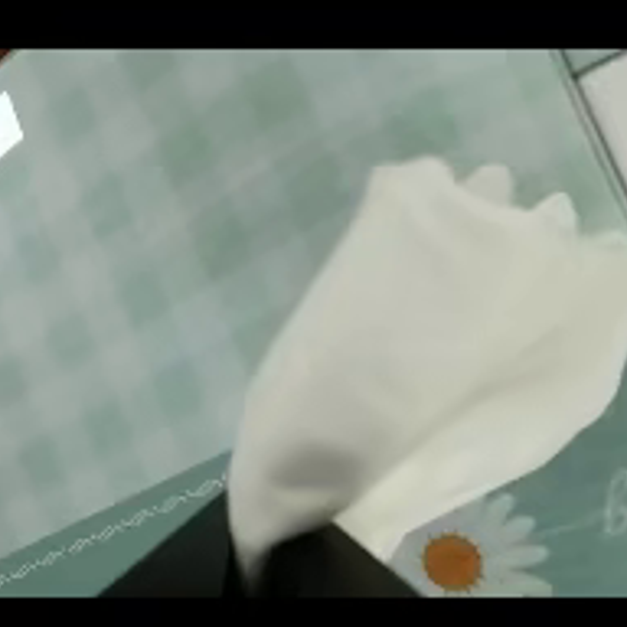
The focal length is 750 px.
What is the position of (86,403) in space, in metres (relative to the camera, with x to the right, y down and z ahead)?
(-0.192, 0.076, 0.616)

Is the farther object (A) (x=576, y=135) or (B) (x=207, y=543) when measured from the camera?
(A) (x=576, y=135)

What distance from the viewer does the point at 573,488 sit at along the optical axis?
0.485 metres

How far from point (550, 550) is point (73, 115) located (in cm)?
48.6

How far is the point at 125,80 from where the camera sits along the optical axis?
591 millimetres

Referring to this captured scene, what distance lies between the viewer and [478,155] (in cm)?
50.1

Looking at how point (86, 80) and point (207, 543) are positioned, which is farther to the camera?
point (86, 80)

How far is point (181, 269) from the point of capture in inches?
23.00

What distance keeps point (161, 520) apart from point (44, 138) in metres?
0.333

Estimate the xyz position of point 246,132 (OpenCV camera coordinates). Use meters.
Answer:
(-0.050, -0.133, 0.560)

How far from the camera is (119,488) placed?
60.8 cm

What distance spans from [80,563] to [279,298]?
11.66 inches

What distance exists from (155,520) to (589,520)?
0.327 meters

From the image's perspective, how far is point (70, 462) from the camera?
0.624m

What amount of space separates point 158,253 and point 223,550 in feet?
1.509

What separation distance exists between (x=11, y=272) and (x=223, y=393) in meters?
0.227

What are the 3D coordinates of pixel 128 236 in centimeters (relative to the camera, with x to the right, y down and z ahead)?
(-14.8, -6.2, 59.8)

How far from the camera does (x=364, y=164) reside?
0.529m

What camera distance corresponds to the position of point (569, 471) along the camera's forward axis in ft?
1.591

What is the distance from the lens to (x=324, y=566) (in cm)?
14.6
